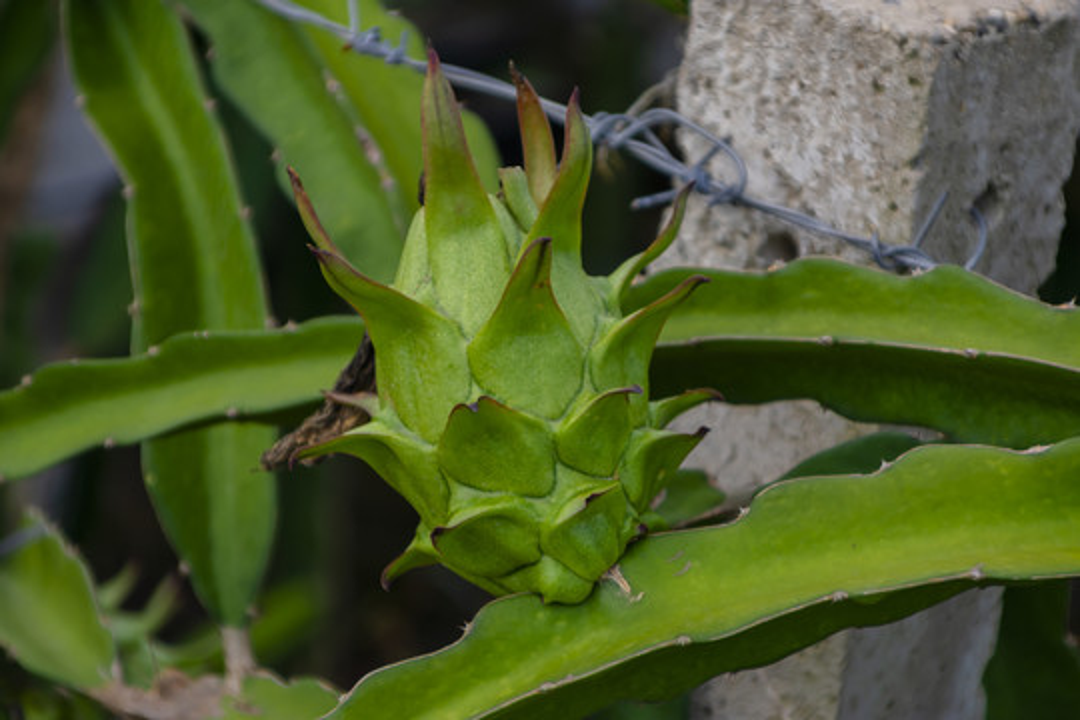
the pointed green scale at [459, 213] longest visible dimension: 6.4 centimeters
